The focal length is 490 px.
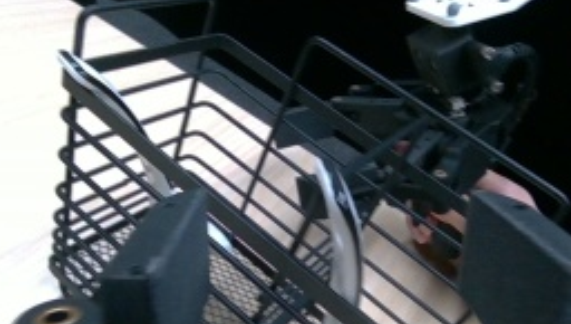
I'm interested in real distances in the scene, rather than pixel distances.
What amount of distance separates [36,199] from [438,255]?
25.7 centimetres

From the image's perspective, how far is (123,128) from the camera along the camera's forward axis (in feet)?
0.475

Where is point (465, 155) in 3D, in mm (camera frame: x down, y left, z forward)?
(-3, -90, 241)

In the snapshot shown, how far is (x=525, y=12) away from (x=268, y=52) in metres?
0.651

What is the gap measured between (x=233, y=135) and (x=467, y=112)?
18.8 centimetres

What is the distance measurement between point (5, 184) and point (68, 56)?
0.538ft

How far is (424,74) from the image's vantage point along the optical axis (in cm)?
28.1

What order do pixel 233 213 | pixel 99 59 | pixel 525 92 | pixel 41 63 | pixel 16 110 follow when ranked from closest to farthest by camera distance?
pixel 233 213
pixel 99 59
pixel 525 92
pixel 16 110
pixel 41 63

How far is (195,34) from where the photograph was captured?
1.479m

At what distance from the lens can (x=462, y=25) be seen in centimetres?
26.4

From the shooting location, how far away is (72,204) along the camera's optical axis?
0.648ft

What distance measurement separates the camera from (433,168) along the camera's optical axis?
0.790 ft

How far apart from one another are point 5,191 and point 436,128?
24.0cm

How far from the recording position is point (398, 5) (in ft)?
3.651

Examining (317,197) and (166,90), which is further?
(166,90)

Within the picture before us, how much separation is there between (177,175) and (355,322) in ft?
0.209

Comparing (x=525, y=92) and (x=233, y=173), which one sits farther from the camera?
(x=233, y=173)

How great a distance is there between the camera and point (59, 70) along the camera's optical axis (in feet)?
1.257

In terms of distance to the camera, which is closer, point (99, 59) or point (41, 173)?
point (99, 59)

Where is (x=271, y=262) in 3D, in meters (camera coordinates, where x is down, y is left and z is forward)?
(0.026, 0.004, 0.125)

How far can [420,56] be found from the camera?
0.276 meters

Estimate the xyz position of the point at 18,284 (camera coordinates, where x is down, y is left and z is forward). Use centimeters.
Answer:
(5.9, 12.9, 23.2)

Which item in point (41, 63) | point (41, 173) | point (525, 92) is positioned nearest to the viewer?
point (525, 92)
